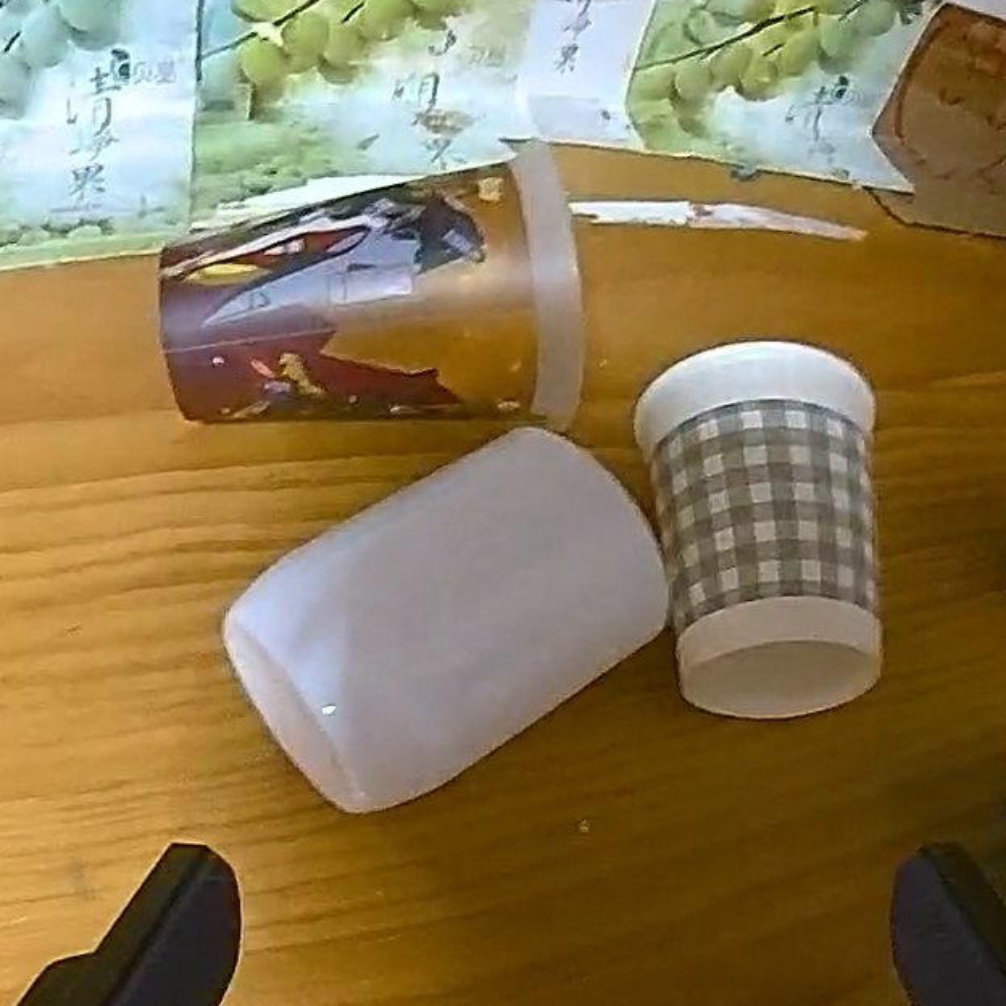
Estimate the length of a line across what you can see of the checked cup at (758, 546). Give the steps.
True size ≈ 10.1 cm
Endpoints: (751, 342), (765, 720)
Apparent size = √((765 - 751)² + (720 - 342)²) = 378 px
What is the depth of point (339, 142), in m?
0.388
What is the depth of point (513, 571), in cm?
21.8
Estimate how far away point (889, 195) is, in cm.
47.2
